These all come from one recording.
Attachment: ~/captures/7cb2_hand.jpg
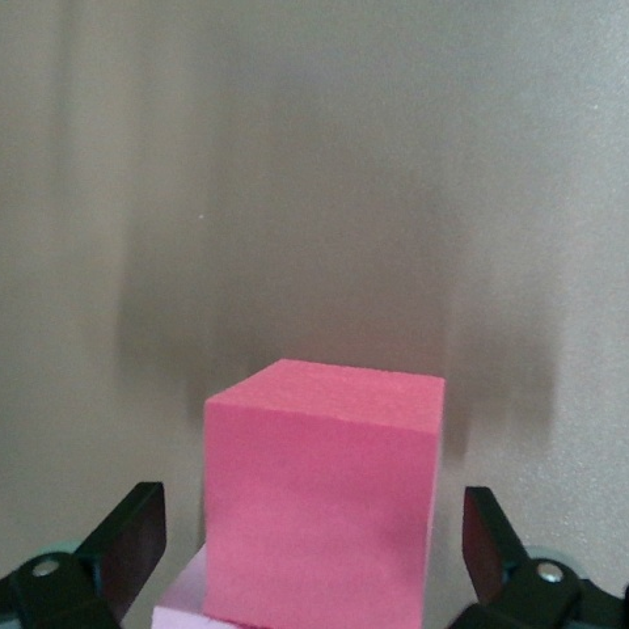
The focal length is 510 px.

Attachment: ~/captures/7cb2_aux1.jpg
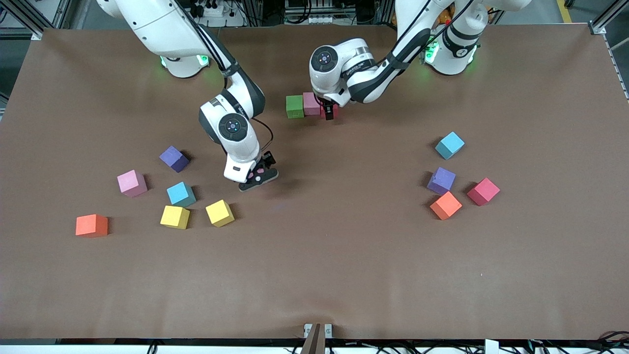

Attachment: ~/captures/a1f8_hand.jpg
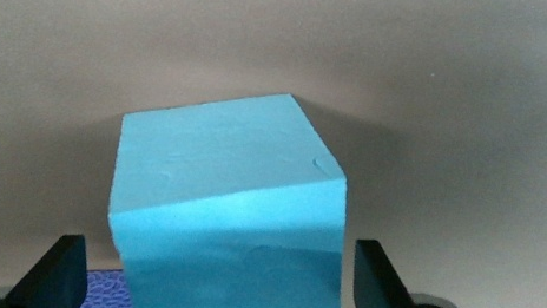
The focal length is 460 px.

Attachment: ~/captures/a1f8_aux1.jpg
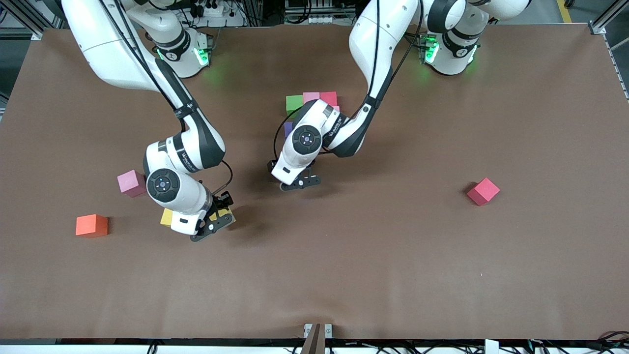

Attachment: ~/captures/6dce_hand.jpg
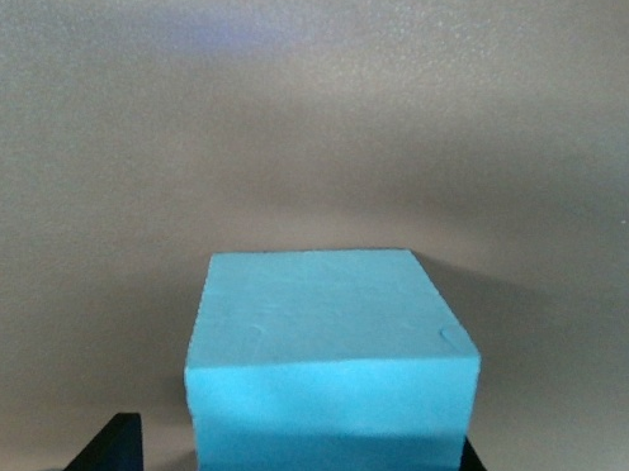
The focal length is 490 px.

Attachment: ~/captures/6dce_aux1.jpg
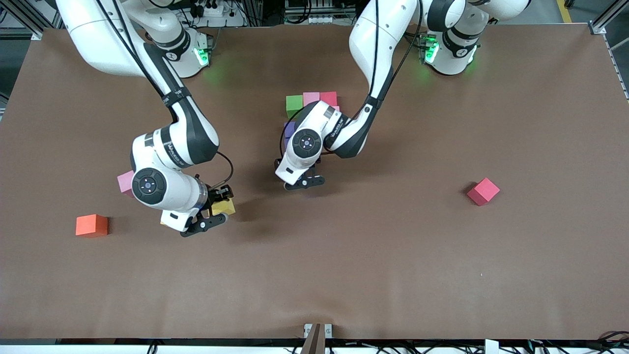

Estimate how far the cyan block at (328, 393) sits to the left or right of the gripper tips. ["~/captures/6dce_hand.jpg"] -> Right: 0.012 m.
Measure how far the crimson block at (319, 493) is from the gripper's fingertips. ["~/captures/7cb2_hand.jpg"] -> 0.049 m.
